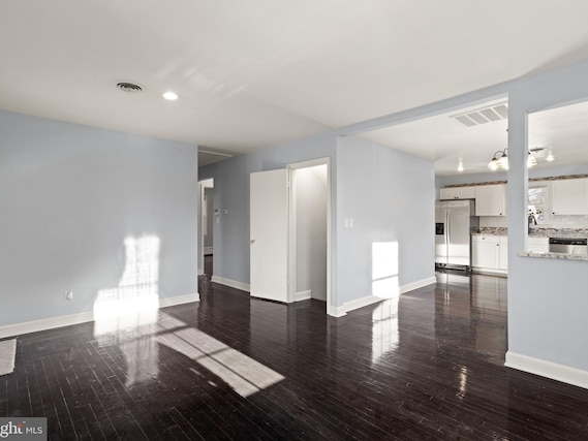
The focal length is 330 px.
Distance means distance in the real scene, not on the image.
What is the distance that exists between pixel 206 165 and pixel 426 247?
15.6ft

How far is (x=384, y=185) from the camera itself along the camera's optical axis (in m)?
5.24

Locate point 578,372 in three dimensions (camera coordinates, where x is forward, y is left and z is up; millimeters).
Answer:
(2410, -2158, -1152)

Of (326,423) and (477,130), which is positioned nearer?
(326,423)

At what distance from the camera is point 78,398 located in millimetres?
2391

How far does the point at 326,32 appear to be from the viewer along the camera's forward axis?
2109 mm

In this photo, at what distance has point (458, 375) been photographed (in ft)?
8.55

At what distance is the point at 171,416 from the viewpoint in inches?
84.4

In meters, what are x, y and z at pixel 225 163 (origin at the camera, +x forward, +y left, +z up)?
(6.43, 1.32, 1.11)

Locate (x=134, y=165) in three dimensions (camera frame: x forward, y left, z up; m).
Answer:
(4.62, 2.19, 0.76)

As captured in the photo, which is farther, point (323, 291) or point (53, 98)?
point (323, 291)

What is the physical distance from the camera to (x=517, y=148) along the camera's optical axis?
108 inches

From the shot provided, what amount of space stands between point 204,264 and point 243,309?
15.3 ft

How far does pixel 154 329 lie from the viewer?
3.83 m

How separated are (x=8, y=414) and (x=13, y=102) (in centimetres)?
291

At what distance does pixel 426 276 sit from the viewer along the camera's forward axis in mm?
6203

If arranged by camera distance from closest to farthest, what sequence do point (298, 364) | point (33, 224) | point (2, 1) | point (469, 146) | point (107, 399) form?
point (2, 1) < point (107, 399) < point (298, 364) < point (33, 224) < point (469, 146)

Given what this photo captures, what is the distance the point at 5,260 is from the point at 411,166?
5.89m

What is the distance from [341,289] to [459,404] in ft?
7.46

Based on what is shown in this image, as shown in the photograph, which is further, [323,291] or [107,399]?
[323,291]

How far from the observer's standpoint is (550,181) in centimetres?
682

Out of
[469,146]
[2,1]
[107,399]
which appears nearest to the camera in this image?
[2,1]

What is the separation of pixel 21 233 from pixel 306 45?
3.71 metres
